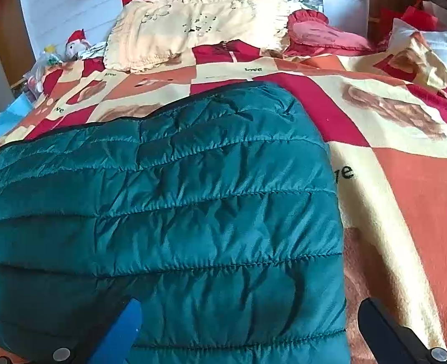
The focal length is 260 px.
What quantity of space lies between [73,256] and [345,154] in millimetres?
305

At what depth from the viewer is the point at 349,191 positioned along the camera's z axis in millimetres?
253

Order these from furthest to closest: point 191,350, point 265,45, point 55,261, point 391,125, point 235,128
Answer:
point 265,45
point 391,125
point 235,128
point 55,261
point 191,350

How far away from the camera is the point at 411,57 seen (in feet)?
1.728

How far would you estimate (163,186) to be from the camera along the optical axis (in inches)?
7.11

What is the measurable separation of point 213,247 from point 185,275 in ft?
0.077

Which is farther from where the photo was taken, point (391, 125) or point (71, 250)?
point (391, 125)

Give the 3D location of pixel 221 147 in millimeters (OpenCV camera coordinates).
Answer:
(-2, -26, 194)

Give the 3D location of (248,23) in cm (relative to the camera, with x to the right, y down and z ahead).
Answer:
(8.4, -65.7, 91.1)

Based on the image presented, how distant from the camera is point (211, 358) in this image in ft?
0.387

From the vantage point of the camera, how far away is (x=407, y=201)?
237 mm

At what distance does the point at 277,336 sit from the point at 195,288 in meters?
0.054

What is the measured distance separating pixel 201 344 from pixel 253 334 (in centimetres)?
3.0

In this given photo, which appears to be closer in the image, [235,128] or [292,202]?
[292,202]

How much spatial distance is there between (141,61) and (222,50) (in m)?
0.332

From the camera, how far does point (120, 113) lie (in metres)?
0.528

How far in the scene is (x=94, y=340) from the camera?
67 millimetres

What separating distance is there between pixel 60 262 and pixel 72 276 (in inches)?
0.58

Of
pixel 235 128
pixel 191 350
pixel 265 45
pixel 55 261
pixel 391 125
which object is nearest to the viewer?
pixel 191 350

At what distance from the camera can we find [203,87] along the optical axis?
0.557 meters

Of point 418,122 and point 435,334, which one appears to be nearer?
point 435,334

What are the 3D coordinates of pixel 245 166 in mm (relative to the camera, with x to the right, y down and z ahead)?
(15, -11, 179)

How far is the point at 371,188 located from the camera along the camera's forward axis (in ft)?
0.816
